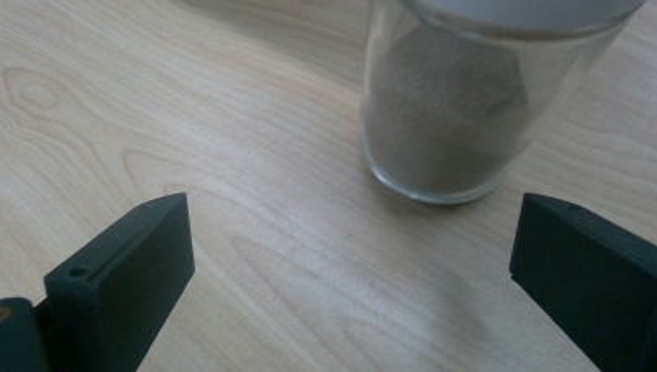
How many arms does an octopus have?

An octopus has eight arms.

Which object lies further away from the lens, the spot at pixel 28,286 or the jar at 454,109?

the spot at pixel 28,286

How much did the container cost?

I can't tell the container's price from a photo.

Check the photo: how much farther is the spot at pixel 116,53 than the spot at pixel 331,326?

about 5.7 centimetres

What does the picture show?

A clear container with a grey top and greyish-brown contents stands on a light wood-grain surface, with two dark gripper fingers in the foreground.

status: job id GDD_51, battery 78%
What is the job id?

The job id is GDD_51.

